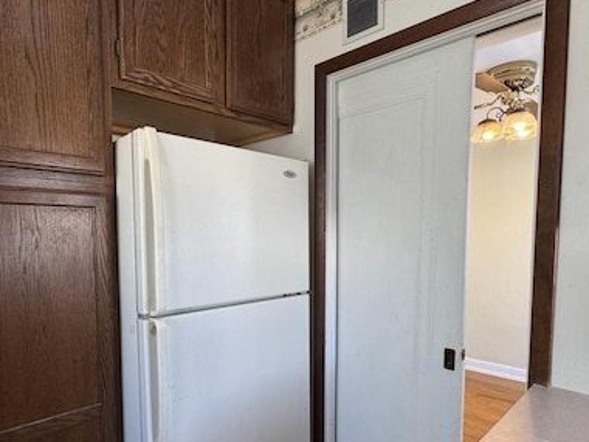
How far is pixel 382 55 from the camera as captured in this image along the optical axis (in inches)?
67.4

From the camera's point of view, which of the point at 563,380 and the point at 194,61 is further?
the point at 194,61

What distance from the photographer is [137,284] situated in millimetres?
1246

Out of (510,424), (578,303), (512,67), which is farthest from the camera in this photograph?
(512,67)

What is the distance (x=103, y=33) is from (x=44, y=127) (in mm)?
381

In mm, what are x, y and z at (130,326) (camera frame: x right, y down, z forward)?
(-545, 355, 1274)

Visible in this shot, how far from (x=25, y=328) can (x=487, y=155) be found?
4.11 meters

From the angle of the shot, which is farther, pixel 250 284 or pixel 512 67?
pixel 512 67

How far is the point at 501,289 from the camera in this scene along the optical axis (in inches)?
156

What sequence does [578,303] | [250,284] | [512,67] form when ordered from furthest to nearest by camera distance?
[512,67], [250,284], [578,303]

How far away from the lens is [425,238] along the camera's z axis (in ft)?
5.25

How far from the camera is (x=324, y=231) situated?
185 cm

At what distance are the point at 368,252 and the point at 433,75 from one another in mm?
716

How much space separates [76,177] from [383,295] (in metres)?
1.24

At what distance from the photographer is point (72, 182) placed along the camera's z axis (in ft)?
4.05

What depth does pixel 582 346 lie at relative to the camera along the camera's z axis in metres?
1.21

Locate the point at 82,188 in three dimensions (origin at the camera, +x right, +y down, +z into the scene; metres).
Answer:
(-0.68, -0.10, 1.26)

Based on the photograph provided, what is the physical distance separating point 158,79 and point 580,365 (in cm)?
163

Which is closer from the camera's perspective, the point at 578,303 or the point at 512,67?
the point at 578,303

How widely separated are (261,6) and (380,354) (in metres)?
1.58

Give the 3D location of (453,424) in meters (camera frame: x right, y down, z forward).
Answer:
(0.59, 0.77, 1.49)

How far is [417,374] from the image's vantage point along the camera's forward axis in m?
1.59

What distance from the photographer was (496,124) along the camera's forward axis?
3.24 meters
